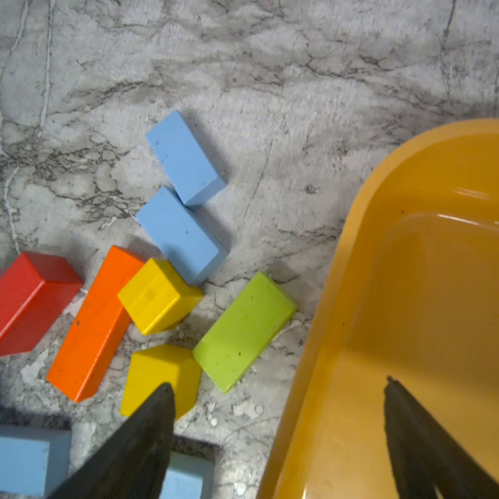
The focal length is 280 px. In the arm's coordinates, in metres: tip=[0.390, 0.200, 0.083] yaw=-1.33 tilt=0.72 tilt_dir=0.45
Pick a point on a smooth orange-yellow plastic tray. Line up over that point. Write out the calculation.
Smooth orange-yellow plastic tray: pixel (496, 129)
Where the gripper would land: (283, 398)
Offset right in the image ~ 0.077 m
Offset up in the image ~ 0.086 m
Image right, in the arm's axes = (cos(yaw), sin(yaw)) = (cos(-1.33), sin(-1.33)) = (0.238, -0.971)
Image up, in the arm's axes = (-sin(yaw), cos(yaw)) = (0.971, 0.238)
Move = offset right * image right + offset up * image up = 0.077 * (0.238, -0.971) + 0.086 * (0.971, 0.238) = (0.102, -0.054) m
Goal = tip + move = (0.390, 0.200) + (0.102, -0.054) = (0.492, 0.146) m
Length of the move = sqrt(0.102**2 + (-0.054)**2) = 0.115 m
Lined up before the move (within 0.02 m)? 0.115 >= 0.02, so no
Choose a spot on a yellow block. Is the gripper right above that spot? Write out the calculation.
Yellow block: pixel (159, 372)
Where the gripper would land: (283, 398)
Offset right in the image ~ -0.074 m
Offset up in the image ~ -0.001 m
Image right, in the arm's axes = (cos(yaw), sin(yaw)) = (cos(-1.33), sin(-1.33)) = (0.238, -0.971)
Image up, in the arm's axes = (-sin(yaw), cos(yaw)) = (0.971, 0.238)
Move = offset right * image right + offset up * image up = -0.074 * (0.238, -0.971) + (-0.001) * (0.971, 0.238) = (-0.019, 0.072) m
Goal = tip + move = (0.390, 0.200) + (-0.019, 0.072) = (0.371, 0.272) m
Length of the move = sqrt((-0.019)**2 + 0.072**2) = 0.074 m
Lined up (within 0.02 m)? 0.074 >= 0.02, so no
